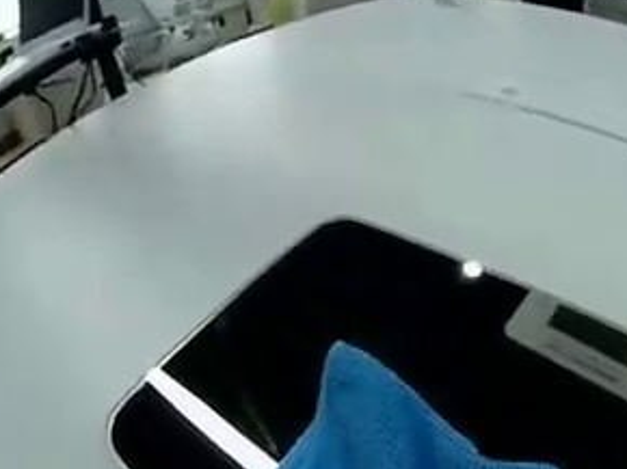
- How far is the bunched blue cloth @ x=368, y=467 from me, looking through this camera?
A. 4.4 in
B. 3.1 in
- A
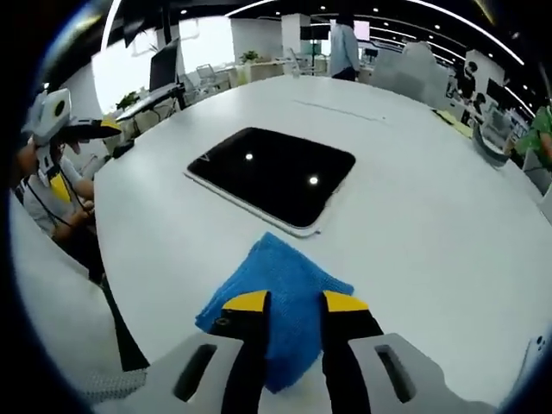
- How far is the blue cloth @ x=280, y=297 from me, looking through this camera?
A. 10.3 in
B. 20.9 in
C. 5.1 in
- C
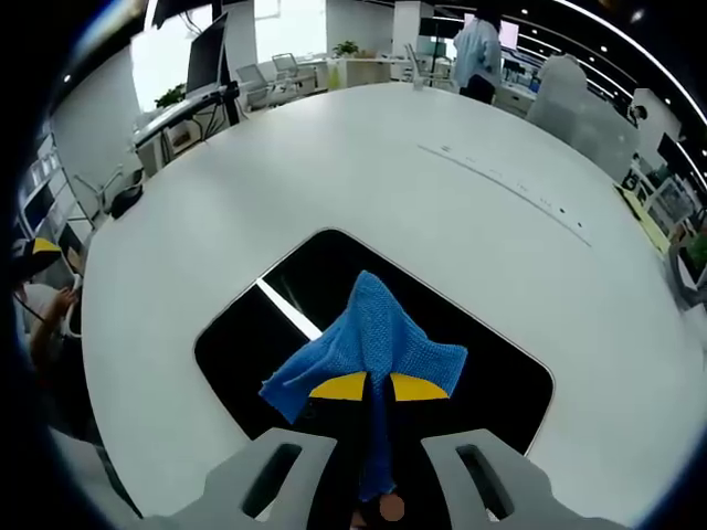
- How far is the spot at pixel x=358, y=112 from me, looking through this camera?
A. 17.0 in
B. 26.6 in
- A
